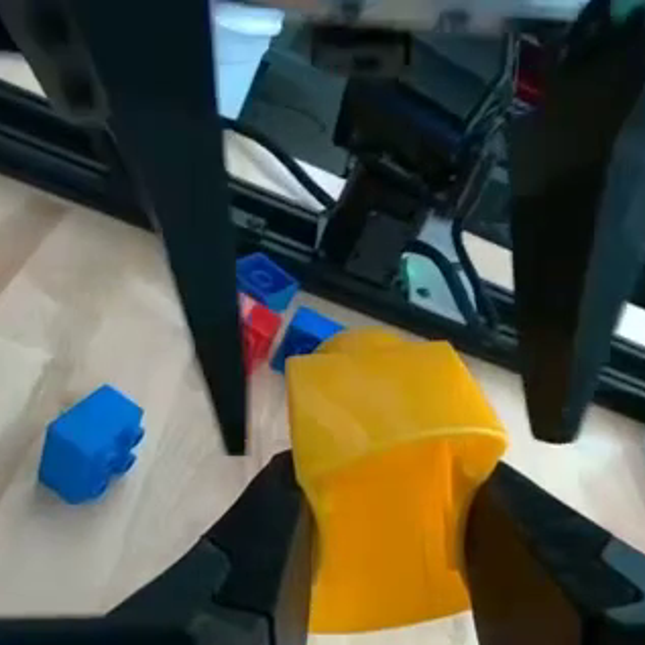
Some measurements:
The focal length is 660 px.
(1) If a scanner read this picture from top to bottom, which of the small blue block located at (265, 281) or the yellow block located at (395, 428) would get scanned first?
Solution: the small blue block
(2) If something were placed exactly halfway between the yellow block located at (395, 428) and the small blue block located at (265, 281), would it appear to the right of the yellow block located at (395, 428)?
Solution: no
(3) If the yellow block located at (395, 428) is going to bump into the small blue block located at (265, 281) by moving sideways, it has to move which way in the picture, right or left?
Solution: left
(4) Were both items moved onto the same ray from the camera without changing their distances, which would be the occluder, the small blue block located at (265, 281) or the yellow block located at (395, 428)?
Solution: the yellow block
